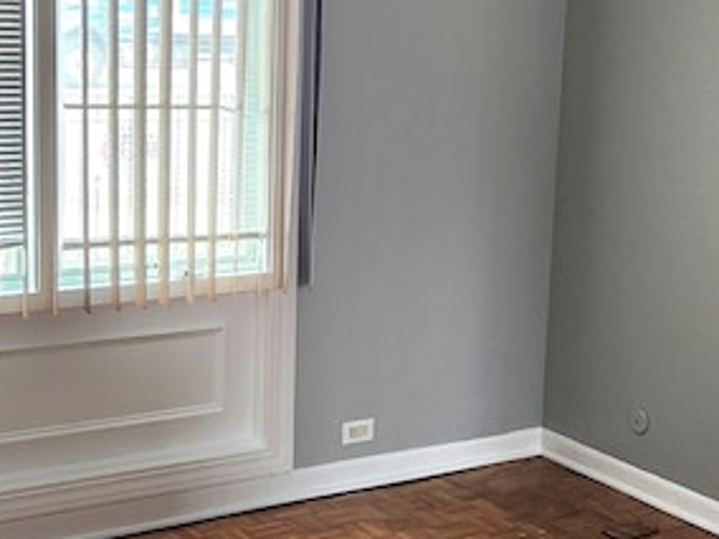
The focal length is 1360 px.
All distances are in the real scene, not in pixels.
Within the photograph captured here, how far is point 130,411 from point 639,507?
1.64 metres

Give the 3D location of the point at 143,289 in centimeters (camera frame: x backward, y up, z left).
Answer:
(-383, -6, 61)

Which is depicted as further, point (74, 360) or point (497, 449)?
point (497, 449)

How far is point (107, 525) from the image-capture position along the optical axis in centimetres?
397

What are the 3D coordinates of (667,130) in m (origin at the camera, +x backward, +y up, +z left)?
(-4.23, 0.43, -0.95)

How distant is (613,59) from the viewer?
14.4 feet

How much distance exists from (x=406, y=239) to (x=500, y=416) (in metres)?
0.76

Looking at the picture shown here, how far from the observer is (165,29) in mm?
3693

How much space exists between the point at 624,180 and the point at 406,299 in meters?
0.80

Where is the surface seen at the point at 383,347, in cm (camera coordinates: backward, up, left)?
(-441, -25, -8)

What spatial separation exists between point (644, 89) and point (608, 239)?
508mm

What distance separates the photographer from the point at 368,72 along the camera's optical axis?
13.7 ft

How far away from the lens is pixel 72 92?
3.62 m

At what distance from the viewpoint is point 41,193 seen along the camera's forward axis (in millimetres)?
3639

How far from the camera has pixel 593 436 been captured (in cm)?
461

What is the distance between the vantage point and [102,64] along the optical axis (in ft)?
12.0

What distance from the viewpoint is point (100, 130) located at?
3.67 meters

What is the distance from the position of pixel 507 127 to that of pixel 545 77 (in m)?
0.23

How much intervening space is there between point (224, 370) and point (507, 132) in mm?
1245

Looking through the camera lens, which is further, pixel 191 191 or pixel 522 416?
pixel 522 416
